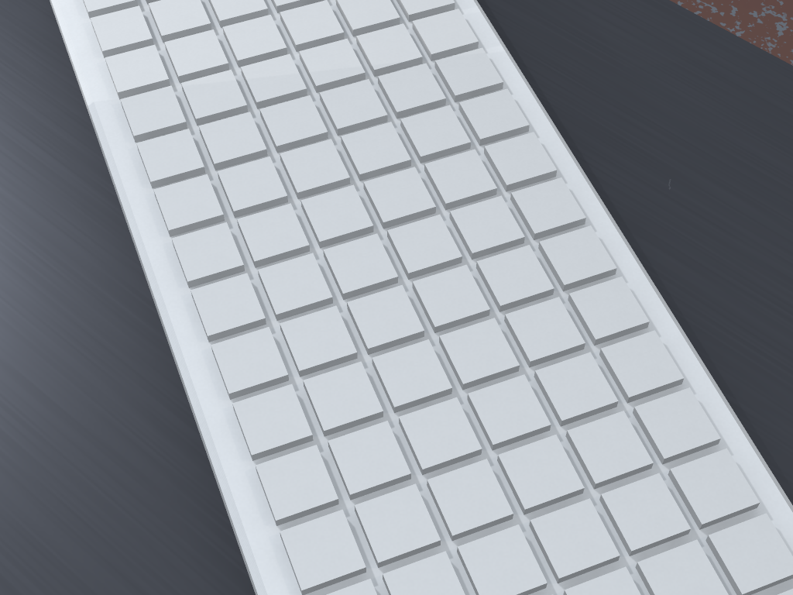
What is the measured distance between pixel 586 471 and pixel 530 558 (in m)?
0.029

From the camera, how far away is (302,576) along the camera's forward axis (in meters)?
0.302

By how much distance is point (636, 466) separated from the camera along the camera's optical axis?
31.9cm

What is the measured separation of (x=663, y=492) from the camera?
0.315 meters

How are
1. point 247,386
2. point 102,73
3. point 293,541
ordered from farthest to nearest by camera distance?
point 102,73, point 247,386, point 293,541

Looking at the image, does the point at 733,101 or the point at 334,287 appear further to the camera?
the point at 733,101

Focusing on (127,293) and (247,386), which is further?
(127,293)

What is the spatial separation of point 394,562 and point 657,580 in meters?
0.062

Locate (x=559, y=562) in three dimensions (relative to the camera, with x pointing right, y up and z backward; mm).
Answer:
(38, -62, -304)

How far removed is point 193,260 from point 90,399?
0.047 meters

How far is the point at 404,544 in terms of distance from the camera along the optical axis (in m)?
0.306

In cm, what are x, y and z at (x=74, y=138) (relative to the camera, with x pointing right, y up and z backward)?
(-10.1, 5.0, -40.3)

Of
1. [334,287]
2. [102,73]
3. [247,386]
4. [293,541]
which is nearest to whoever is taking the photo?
[293,541]

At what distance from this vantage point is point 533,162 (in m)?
0.376

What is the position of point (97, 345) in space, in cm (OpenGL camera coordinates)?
(-8.3, -1.3, -35.9)

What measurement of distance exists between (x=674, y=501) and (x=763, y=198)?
119 millimetres

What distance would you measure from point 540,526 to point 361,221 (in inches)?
4.06

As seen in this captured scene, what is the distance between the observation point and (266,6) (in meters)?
0.414

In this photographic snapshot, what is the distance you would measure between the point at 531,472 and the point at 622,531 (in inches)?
1.02

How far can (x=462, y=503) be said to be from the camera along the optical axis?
313 millimetres

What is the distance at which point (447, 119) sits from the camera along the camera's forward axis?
38.6 cm

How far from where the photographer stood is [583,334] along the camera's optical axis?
0.345 meters

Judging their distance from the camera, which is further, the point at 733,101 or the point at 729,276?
the point at 733,101
